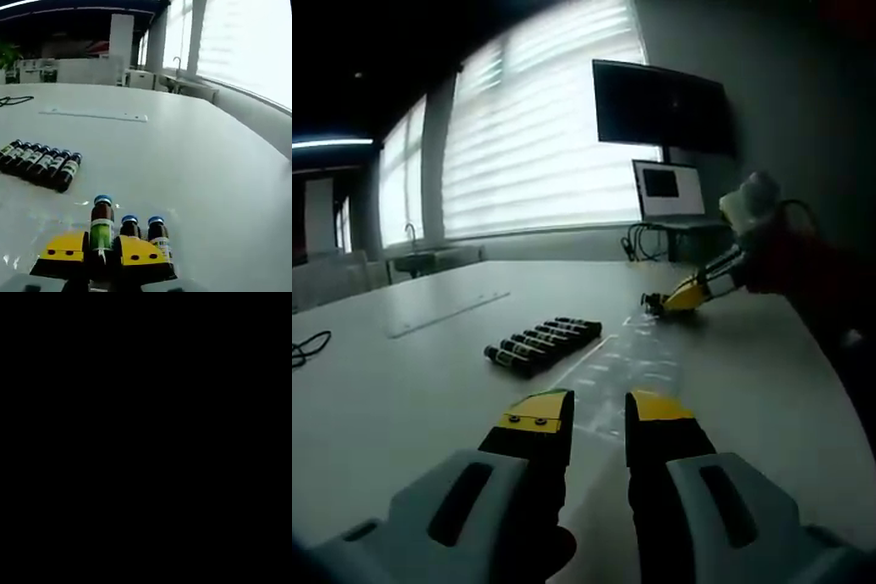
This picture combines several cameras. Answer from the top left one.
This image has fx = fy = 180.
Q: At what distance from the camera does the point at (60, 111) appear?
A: Around 44.5 cm.
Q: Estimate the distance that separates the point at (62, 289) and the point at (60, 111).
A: About 47.3 cm, straight-line.
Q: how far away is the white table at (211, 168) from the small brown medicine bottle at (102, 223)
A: Just about 23.7 cm.
